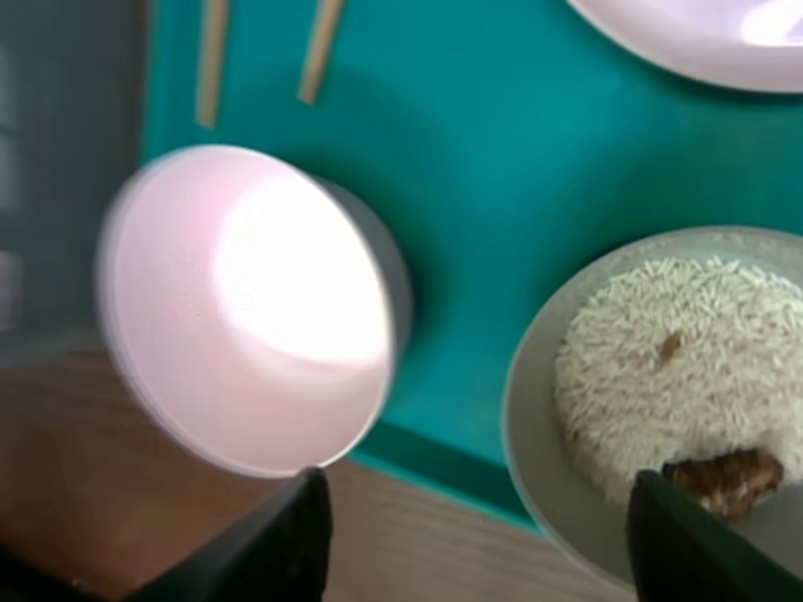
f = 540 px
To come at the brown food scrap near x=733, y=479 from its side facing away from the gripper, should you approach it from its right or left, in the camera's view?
right
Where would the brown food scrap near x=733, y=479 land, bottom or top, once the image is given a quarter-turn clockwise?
bottom
